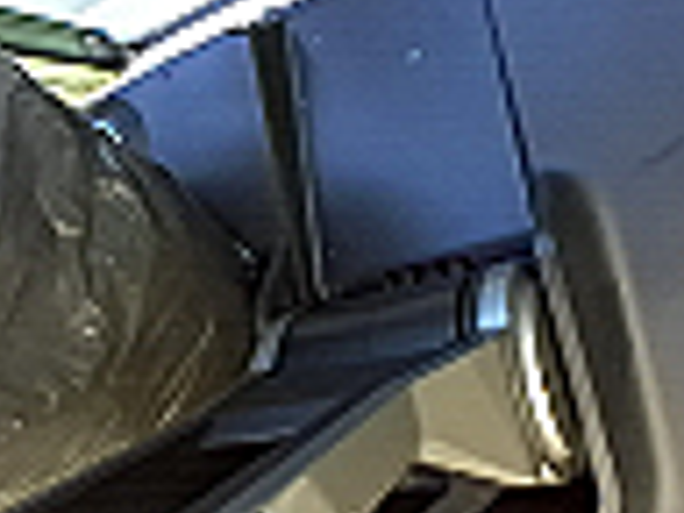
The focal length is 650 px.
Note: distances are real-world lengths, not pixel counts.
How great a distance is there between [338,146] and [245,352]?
171 millimetres

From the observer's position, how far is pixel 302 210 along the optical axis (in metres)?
0.513

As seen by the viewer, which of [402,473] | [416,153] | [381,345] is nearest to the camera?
[402,473]

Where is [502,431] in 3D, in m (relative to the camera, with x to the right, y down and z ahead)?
(0.078, 0.085, 0.308)

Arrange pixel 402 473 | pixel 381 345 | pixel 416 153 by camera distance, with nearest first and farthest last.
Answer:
pixel 402 473 < pixel 381 345 < pixel 416 153

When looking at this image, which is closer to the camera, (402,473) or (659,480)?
(402,473)

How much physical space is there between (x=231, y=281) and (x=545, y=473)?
0.792ft

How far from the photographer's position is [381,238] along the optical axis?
483 mm

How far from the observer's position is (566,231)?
14.89 inches

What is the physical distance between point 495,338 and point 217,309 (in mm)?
194

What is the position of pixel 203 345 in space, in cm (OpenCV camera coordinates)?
(-8.6, 5.6, 41.3)

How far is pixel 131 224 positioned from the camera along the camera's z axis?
36.6 cm

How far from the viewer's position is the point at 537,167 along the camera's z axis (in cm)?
39.1

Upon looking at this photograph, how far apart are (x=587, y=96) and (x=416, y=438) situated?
0.242 metres

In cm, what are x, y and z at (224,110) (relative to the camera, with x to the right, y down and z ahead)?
(-9.6, -12.1, 53.8)

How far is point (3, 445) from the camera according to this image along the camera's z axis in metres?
0.313

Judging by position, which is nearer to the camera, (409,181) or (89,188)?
(89,188)

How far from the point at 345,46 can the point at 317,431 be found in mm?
360

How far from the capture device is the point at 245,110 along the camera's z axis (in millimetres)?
528

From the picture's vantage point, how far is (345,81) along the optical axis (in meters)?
0.494

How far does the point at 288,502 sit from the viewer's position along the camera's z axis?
0.180 metres
